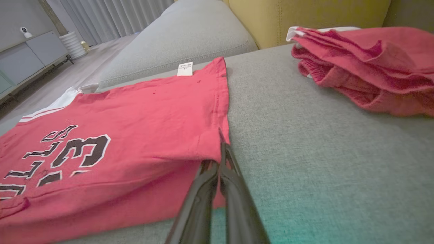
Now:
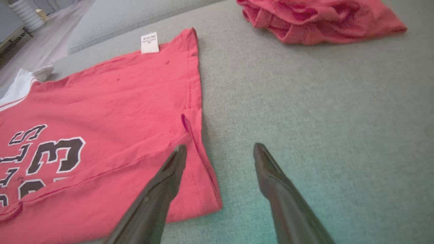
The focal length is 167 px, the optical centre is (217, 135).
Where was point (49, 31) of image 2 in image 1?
[88, 59]
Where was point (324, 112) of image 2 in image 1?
out of view
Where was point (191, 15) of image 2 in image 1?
[232, 62]
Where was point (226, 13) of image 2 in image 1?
[274, 64]
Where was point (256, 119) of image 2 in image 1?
[349, 231]
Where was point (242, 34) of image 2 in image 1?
[300, 91]
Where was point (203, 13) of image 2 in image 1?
[246, 62]
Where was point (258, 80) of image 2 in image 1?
[338, 160]
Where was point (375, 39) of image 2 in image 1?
out of view
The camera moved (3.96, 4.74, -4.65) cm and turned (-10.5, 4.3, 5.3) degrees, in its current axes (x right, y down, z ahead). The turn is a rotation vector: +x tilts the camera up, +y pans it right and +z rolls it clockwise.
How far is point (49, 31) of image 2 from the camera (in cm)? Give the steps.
Same point in image 1: (88, 59)
Lens distortion: too large to triangulate
Estimated depth ≈ 209.8 cm
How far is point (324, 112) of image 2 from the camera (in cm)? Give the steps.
Same point in image 1: out of view, so can't triangulate
Estimated depth ≈ 15.2 cm
